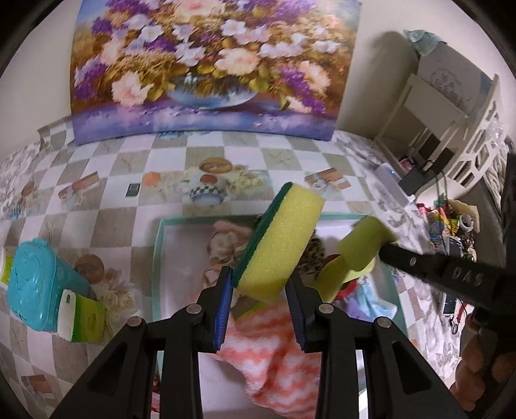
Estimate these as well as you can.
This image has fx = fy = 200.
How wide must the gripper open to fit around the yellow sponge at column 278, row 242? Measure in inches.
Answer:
1.2 in
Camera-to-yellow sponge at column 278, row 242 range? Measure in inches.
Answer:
4.3 in
